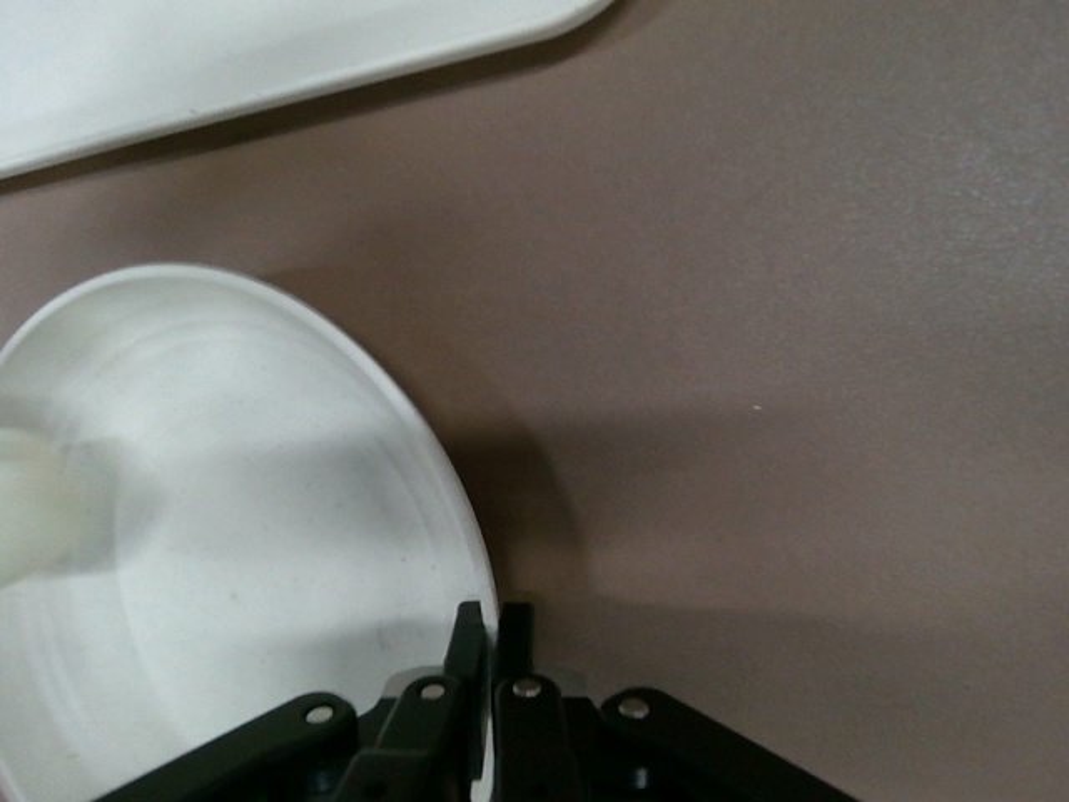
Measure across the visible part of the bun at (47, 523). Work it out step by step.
True span ≈ 3.9 cm
Endpoints: (47, 440), (47, 568)
Span in pixels = 568 − 440 = 128 px
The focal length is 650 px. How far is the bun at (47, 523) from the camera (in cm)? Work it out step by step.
Distance from the camera = focal length × true span ÷ span in pixels = 650 × 3.9 ÷ 128 = 19.8 cm
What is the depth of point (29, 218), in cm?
21.6
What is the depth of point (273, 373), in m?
0.18
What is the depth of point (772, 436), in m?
0.14
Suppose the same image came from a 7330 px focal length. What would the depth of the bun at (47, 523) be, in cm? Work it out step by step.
Distance from the camera = focal length × true span ÷ span in pixels = 7330 × 3.9 ÷ 128 = 223.3 cm
